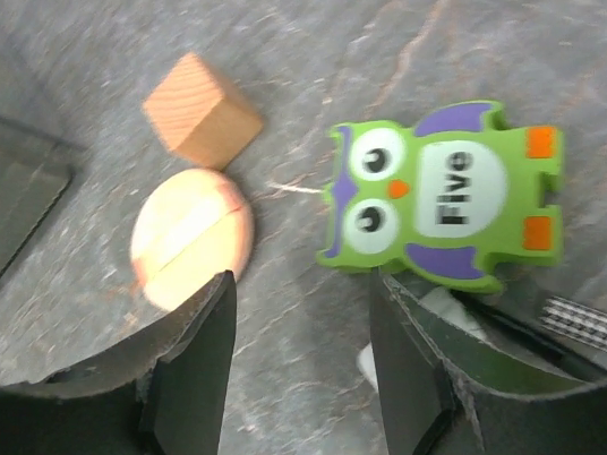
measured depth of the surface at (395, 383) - 103 mm
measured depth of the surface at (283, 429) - 170 mm
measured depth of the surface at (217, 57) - 223 mm
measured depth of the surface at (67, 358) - 231 mm
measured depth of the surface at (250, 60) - 213 mm
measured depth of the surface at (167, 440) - 75 mm
